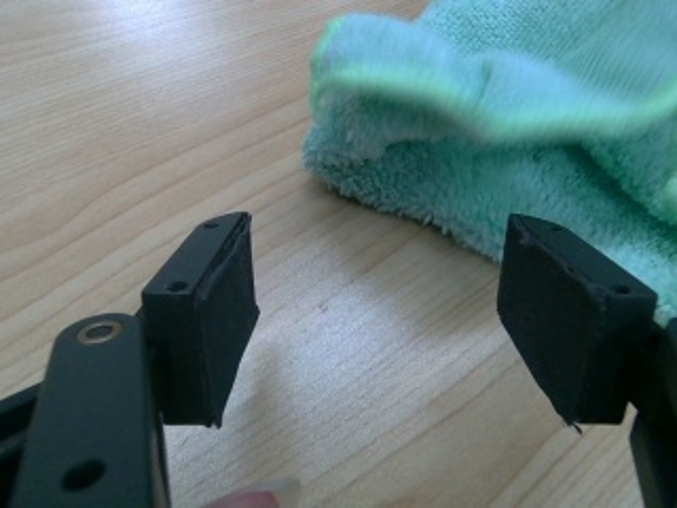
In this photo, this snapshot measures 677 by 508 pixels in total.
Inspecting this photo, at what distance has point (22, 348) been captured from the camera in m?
0.13

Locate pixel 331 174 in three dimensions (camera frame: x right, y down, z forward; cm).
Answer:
(-0.2, -2.6, 15.1)

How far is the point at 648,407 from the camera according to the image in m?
0.07

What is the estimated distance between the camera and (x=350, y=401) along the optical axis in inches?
4.80

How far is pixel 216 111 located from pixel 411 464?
0.14 metres

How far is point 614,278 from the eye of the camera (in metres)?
0.07

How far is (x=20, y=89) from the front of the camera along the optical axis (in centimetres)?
17.9

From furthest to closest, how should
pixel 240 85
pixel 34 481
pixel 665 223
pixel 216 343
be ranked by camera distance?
pixel 240 85 → pixel 665 223 → pixel 216 343 → pixel 34 481

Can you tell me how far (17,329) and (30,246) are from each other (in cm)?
2.8

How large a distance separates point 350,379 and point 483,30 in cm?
12.8

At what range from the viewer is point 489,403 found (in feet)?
0.40

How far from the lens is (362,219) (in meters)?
0.15

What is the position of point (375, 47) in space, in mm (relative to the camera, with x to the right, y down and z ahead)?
(8, -46, 103)

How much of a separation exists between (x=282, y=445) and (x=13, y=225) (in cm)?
11.1

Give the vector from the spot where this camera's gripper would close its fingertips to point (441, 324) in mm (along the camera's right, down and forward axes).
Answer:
(17, 19, 22)

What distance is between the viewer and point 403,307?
136mm

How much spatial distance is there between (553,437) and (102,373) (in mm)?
108

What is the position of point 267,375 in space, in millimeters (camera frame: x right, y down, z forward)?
(-19, 33, 125)

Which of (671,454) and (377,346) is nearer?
(671,454)

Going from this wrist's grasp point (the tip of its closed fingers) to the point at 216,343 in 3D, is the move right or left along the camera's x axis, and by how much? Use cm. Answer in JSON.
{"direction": "left", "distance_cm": 3.3}

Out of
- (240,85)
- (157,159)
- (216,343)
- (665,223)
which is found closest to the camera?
(216,343)

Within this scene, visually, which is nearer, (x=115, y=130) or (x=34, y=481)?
(x=34, y=481)

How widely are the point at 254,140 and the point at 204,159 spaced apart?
0.76 inches

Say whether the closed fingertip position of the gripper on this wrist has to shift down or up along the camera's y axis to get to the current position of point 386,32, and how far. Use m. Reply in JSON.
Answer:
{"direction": "up", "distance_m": 0.052}

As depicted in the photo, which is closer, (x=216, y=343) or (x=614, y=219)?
(x=216, y=343)

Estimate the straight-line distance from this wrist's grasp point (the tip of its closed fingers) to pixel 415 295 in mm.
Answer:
30

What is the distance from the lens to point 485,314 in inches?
5.31
